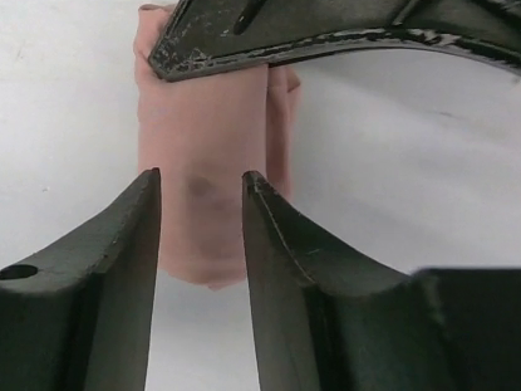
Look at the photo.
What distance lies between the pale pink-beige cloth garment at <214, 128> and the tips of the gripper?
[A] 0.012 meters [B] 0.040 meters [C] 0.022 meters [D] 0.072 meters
[C] 0.022 meters
